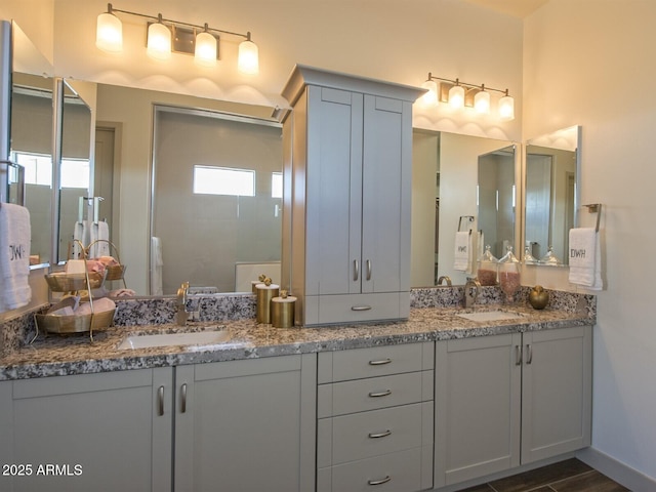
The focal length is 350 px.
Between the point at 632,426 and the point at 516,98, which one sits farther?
the point at 516,98

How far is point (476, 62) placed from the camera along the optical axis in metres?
2.53

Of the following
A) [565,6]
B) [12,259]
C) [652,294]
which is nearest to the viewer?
[12,259]

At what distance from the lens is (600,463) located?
2018 mm

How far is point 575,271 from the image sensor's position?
6.75ft

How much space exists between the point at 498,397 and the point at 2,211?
2266 millimetres

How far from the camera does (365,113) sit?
1805 mm

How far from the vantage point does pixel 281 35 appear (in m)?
2.01

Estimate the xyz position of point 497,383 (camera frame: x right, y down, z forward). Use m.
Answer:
(0.90, 0.73, 1.84)

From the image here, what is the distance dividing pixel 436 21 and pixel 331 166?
1.51m

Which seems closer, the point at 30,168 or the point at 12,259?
the point at 12,259

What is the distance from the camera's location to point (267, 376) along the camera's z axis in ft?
4.66

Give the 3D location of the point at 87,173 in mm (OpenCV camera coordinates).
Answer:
(-1179, -355, 1700)

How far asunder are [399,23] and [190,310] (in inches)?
86.9

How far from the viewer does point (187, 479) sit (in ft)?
4.31

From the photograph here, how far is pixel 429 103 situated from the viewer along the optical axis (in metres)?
2.38

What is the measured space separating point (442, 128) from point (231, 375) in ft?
6.86

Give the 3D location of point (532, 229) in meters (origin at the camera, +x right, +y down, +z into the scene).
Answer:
(1.49, -0.12, 2.53)

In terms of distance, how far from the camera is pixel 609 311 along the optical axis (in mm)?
2004

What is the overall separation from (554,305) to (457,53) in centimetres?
187

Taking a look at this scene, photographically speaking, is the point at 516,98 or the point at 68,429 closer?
the point at 68,429

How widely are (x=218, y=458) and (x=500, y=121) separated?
2783 millimetres

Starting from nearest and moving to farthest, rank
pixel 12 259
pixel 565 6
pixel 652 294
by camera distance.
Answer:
pixel 12 259 → pixel 652 294 → pixel 565 6
